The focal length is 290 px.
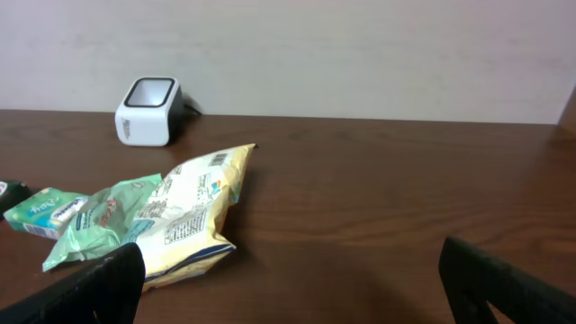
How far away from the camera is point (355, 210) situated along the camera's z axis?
36.3 centimetres

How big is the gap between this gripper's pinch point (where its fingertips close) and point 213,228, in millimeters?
161

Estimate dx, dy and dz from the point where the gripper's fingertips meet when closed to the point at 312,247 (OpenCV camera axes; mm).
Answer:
(30, 58, 218)

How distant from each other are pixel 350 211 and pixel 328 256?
0.08 meters

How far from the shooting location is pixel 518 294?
0.213 ft

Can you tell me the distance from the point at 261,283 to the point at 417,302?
0.14 meters

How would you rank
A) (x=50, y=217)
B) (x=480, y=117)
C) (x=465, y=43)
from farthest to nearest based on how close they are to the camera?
(x=480, y=117), (x=465, y=43), (x=50, y=217)

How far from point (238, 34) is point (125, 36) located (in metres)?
0.22

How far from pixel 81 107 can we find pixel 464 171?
0.74 meters

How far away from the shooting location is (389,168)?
446mm

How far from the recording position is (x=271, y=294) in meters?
0.26

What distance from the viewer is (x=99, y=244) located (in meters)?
0.27

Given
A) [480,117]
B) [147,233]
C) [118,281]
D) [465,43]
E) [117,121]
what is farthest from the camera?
[480,117]

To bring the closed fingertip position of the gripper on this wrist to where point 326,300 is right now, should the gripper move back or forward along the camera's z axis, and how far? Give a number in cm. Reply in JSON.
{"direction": "forward", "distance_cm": 16.4}

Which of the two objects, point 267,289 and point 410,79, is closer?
point 267,289

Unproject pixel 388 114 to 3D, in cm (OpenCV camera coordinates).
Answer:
(21.3, -9.5, 60.3)

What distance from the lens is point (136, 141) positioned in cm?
48.9

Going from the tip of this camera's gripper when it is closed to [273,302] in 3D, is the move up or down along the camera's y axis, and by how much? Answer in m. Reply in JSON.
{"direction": "down", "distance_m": 0.091}

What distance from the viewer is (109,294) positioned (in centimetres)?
7.6

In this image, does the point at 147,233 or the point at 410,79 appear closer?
the point at 147,233

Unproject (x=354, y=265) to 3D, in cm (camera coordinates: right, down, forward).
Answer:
(6.9, 10.5, 29.2)

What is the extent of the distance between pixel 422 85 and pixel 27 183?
676 millimetres

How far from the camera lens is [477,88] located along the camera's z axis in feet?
1.87

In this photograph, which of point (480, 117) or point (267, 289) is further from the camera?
point (480, 117)

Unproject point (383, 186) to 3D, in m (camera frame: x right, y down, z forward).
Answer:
(0.137, 0.036, 0.407)

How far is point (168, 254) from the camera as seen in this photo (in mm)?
230

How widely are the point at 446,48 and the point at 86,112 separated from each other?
736mm
